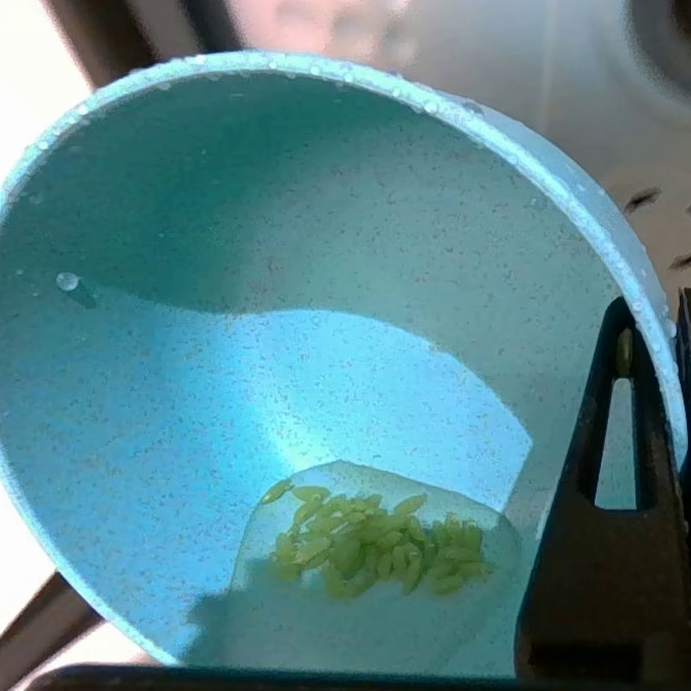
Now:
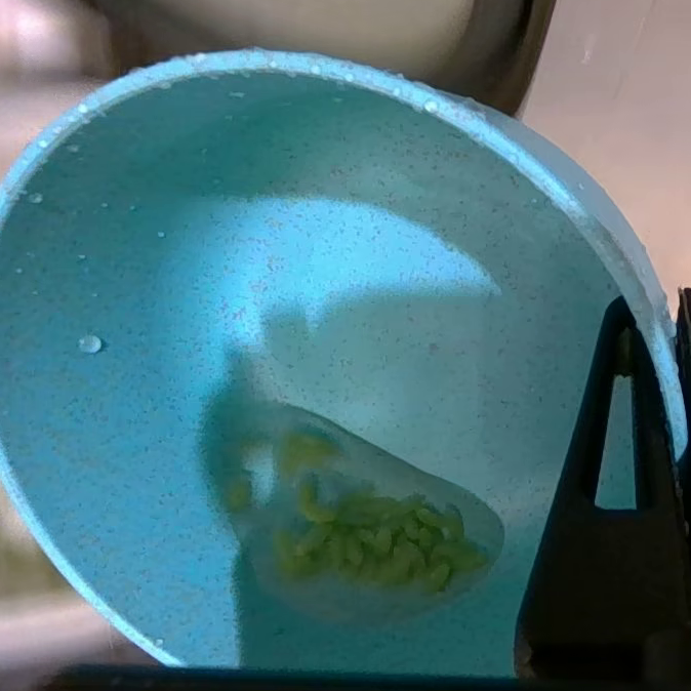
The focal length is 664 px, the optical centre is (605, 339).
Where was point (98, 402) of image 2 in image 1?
moved
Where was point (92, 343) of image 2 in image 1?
moved
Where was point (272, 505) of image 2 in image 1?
moved
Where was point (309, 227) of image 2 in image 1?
moved
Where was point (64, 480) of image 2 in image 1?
moved
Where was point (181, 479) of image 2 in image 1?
moved
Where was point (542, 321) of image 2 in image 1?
moved
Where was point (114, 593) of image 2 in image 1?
moved
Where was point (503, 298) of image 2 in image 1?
moved
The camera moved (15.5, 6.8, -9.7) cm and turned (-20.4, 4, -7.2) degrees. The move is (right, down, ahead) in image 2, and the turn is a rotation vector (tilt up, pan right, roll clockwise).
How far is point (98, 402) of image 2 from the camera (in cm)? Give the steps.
Match in image 1: it moved, so can't triangulate
Depth: about 13.1 cm
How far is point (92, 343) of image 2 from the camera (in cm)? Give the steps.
Match in image 1: it moved, so can't triangulate
Depth: about 13.0 cm
